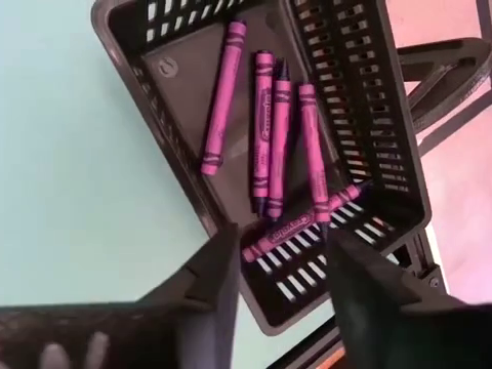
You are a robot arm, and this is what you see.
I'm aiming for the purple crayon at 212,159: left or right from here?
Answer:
For the purple crayon at 212,159, it's left.
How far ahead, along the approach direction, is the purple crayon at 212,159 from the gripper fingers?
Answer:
About 2.5 in along the axis.
